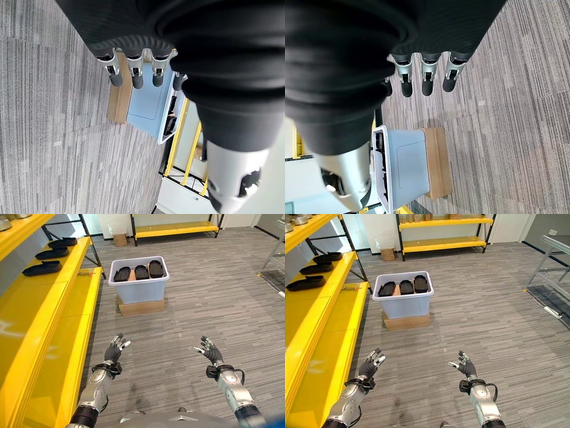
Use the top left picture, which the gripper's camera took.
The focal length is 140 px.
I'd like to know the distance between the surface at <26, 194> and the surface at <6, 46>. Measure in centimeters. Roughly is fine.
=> I get 62 centimeters.
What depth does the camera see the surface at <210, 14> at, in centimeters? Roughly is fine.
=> Looks like 5 centimeters.
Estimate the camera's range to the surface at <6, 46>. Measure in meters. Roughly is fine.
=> Somewhere near 0.43 meters.
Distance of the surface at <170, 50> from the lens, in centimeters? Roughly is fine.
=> 11 centimeters, roughly.
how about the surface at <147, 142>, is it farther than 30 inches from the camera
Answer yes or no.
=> yes
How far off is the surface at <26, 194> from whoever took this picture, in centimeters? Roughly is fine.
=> Looks like 63 centimeters.
